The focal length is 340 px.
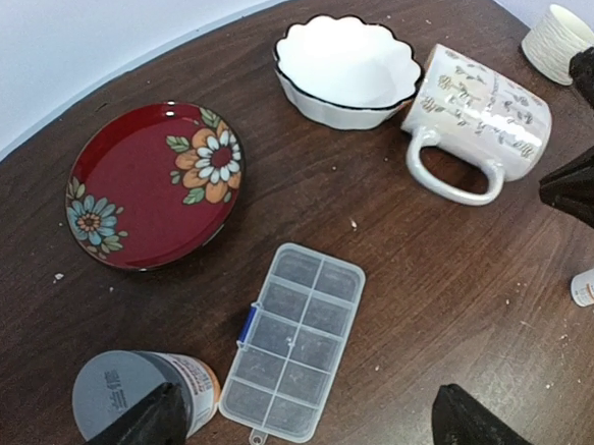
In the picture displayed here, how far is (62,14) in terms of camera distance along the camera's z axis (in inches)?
9.68

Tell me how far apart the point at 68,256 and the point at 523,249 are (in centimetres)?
40.4

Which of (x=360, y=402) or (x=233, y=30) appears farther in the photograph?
(x=233, y=30)

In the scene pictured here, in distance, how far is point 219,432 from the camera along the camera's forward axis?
205 mm

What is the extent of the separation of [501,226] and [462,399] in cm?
25.2

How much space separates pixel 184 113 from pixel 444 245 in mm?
255

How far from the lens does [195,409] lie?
142mm

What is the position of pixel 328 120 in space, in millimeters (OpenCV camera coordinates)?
(27, -89, 289)

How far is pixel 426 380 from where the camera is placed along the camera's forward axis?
22.5 centimetres

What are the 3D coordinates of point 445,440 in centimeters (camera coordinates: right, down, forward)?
(4.3, 6.4, 8.0)

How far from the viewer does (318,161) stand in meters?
0.292

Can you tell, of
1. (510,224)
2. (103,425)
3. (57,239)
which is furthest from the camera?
(510,224)

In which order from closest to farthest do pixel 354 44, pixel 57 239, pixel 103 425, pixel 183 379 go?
1. pixel 103 425
2. pixel 183 379
3. pixel 57 239
4. pixel 354 44

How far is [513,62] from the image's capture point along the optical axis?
15.03 inches

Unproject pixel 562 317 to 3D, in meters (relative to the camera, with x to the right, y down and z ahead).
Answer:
(0.249, 0.088, 0.246)

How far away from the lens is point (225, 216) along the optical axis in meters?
0.245

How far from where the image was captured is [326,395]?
0.677 feet

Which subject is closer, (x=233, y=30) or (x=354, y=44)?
(x=354, y=44)

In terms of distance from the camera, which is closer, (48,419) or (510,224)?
(48,419)

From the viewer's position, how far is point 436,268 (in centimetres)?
26.0

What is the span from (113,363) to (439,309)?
0.227 metres

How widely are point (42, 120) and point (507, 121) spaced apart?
1.516 feet

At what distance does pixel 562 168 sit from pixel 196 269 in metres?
0.305
